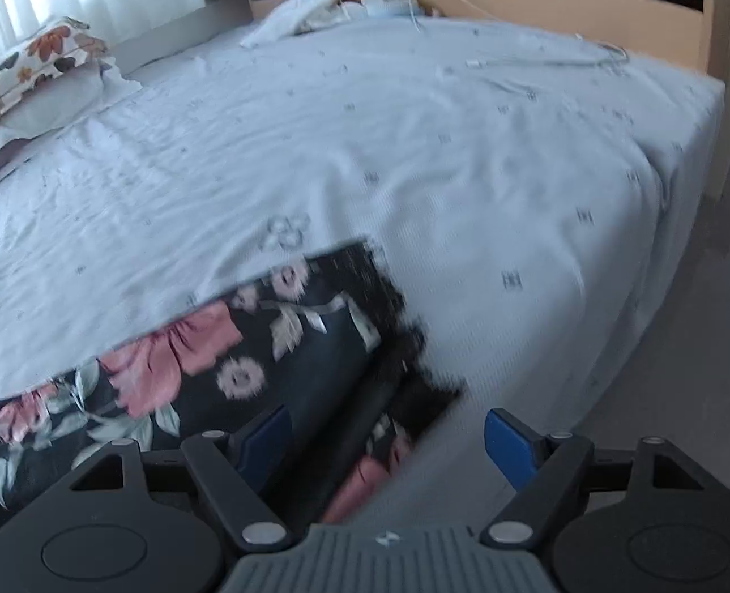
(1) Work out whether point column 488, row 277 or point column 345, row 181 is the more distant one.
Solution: Point column 345, row 181
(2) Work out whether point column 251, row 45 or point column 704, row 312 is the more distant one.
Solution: Point column 251, row 45
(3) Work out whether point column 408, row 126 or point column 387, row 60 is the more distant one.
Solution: Point column 387, row 60
